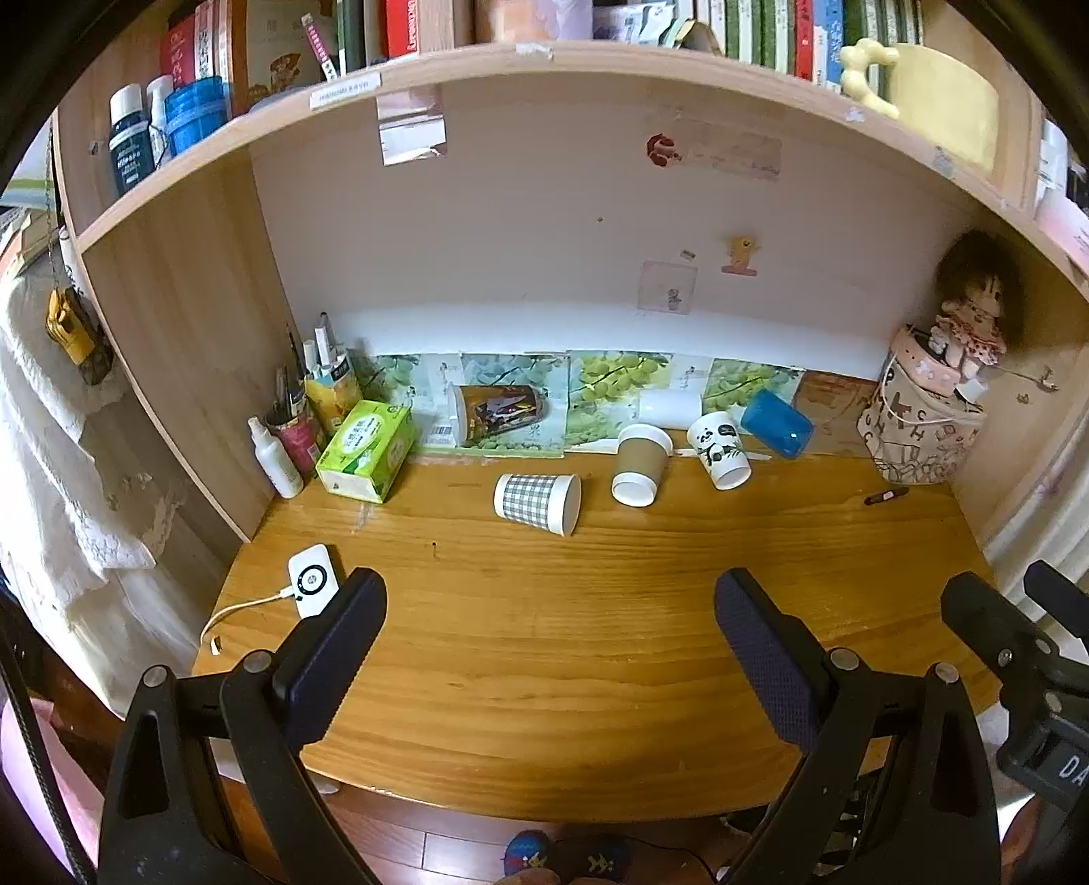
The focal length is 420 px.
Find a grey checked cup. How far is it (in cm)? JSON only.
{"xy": [537, 502], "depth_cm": 44.8}
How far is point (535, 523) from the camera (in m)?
0.463
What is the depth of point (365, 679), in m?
0.355
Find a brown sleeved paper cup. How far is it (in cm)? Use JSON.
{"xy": [640, 465], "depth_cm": 48.2}
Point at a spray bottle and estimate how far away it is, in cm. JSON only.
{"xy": [275, 458], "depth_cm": 47.6}
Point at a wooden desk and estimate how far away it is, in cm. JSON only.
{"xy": [544, 646], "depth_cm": 38.6}
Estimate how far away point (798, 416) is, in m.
0.530
